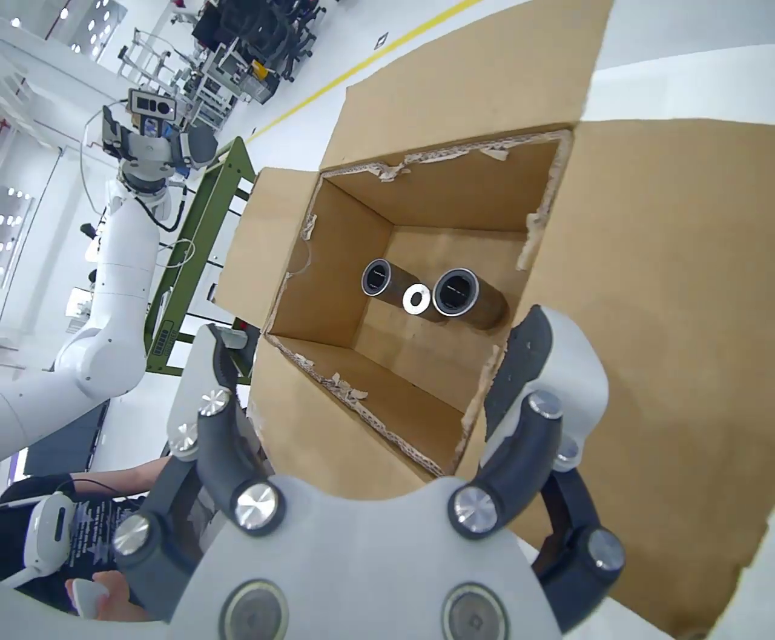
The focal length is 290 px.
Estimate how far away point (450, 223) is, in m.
0.385
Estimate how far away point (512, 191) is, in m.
0.250
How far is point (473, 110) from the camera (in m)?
0.213
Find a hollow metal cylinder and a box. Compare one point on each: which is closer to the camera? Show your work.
Hollow metal cylinder: pixel (389, 276), depth ≈ 36.3 cm
Box: pixel (652, 250), depth ≈ 12.4 cm
Compare the depths: 12.4 < 36.3
Answer: box
